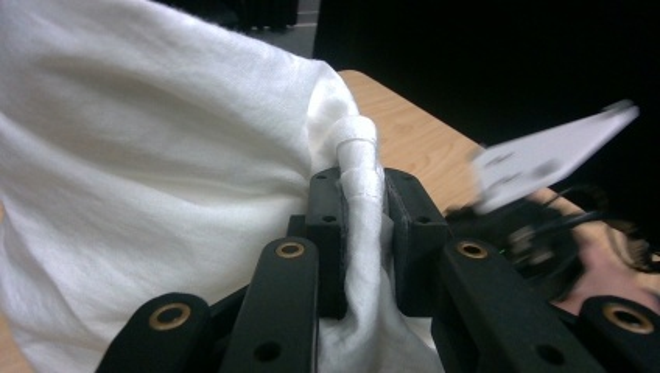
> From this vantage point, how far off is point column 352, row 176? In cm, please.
9.4
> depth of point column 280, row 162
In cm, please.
13.5
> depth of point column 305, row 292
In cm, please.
6.1
